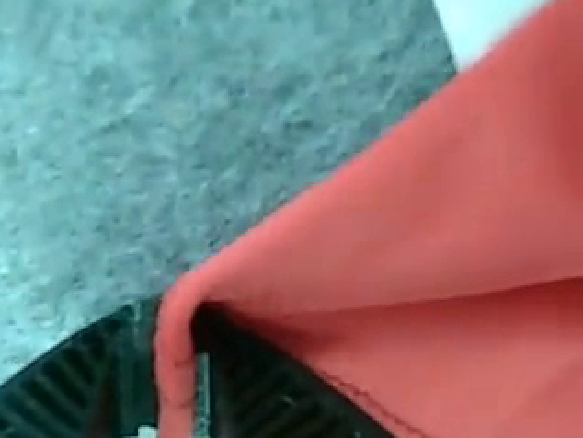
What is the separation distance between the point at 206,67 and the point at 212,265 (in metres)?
0.03

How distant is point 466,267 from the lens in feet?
0.37

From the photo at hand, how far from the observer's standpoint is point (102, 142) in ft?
0.34

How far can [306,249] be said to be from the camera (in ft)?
0.36

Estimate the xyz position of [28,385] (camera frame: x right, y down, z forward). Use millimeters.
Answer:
(-32, 21, 102)

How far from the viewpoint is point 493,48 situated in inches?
3.95

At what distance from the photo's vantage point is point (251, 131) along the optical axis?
106 millimetres

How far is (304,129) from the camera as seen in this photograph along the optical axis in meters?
0.11

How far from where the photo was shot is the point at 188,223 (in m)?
0.11

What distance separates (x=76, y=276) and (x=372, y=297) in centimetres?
4.1

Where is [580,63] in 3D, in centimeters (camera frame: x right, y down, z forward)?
(3.4, -1.8, 10.0)

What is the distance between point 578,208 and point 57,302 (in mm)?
70

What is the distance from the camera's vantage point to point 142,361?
0.369ft

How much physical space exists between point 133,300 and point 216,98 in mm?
32

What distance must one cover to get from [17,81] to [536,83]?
0.06 meters

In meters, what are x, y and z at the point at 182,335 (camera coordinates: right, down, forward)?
(-0.015, 0.016, 0.113)

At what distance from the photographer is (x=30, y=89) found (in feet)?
0.33
